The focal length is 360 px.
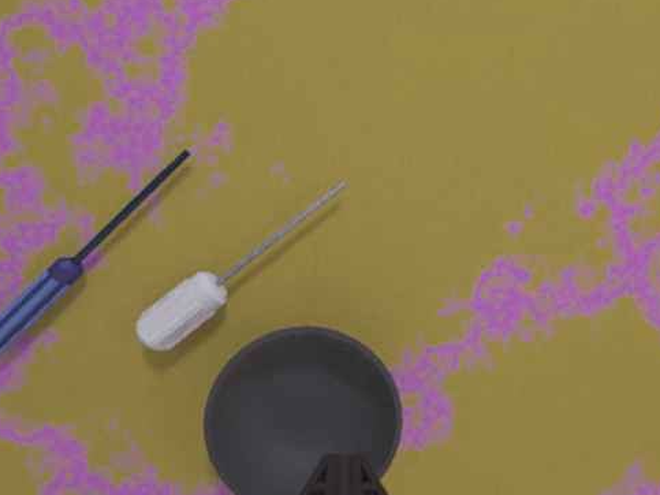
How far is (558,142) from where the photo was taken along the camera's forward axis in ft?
0.652

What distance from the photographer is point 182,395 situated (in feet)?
0.660

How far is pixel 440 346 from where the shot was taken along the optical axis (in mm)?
202

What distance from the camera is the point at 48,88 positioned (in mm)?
193

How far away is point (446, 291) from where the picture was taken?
20.1 cm

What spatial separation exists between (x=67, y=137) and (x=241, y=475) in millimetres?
191

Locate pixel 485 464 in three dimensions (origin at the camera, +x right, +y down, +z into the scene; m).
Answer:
(0.092, 0.127, 0.206)

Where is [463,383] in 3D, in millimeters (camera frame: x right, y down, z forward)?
(78, 79, 204)

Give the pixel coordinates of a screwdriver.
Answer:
(202, 294)

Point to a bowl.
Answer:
(298, 413)

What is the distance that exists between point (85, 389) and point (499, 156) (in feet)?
0.844

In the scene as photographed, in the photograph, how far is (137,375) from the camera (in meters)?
0.200

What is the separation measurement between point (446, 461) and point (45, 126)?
0.281m

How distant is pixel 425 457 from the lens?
20.5 centimetres

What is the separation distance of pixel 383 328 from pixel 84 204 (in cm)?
17.1

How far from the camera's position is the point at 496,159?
0.652ft
